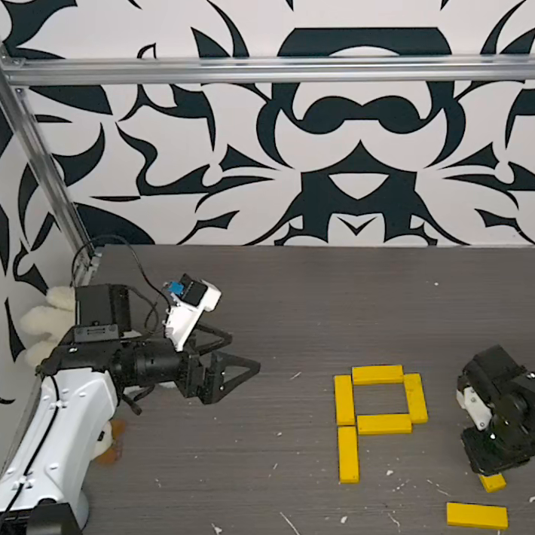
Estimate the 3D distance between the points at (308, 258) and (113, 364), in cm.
67.2
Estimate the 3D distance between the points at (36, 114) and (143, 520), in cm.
72.7
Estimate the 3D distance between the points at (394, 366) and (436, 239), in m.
0.37
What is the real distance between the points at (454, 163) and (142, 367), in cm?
71.6
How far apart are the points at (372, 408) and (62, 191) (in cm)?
73.9
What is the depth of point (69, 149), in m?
1.07
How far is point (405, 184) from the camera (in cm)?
115.7
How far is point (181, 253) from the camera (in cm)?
125.6
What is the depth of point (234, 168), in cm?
110.6
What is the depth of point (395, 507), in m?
0.88
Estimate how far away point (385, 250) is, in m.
1.26
